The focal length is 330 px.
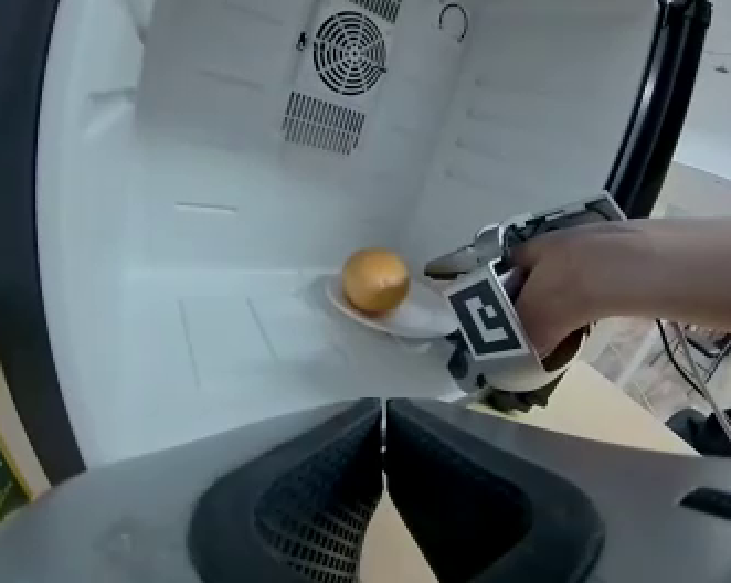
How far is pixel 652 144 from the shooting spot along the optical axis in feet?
0.74

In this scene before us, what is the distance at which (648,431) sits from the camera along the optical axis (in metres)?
0.38

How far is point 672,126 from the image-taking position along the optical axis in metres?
0.21

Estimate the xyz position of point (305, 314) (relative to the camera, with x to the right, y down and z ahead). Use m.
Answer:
(-0.056, 0.023, 0.317)

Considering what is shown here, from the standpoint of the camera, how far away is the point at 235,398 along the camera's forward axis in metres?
0.21

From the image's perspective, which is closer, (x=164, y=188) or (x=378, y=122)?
(x=164, y=188)

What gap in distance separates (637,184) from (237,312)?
0.38 m

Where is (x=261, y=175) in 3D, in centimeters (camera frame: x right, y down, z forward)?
(-9.9, -10.8, 29.5)

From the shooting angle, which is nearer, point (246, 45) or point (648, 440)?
point (246, 45)

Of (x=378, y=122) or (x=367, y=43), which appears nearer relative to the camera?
(x=367, y=43)

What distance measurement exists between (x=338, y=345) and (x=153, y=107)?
251 millimetres

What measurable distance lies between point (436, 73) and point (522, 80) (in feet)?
0.32

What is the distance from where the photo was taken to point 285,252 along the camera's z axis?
0.36 meters

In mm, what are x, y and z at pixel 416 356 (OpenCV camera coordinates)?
(47, 62, 313)

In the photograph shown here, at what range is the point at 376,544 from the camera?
197mm

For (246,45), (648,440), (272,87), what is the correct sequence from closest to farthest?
(246,45), (272,87), (648,440)

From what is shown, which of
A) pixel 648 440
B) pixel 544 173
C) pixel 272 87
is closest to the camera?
pixel 272 87

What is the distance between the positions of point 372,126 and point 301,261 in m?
0.17

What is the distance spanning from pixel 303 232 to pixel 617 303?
0.965 ft

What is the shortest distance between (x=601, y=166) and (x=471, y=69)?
0.19 meters

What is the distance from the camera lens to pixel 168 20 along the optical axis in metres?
0.18

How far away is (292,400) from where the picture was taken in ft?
0.74

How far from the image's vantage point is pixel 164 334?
23.0cm
